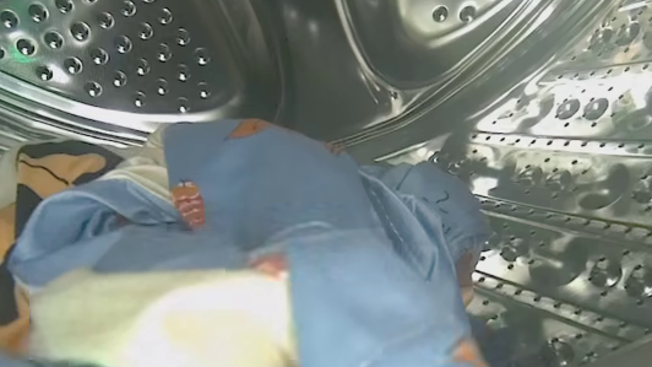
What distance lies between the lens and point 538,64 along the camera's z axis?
1.089 feet

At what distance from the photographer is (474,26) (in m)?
0.35

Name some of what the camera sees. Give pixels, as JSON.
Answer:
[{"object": "clothes", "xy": [295, 278]}]

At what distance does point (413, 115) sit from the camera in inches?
14.85

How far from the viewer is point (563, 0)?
32.3 cm

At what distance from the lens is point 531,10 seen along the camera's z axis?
1.096 ft
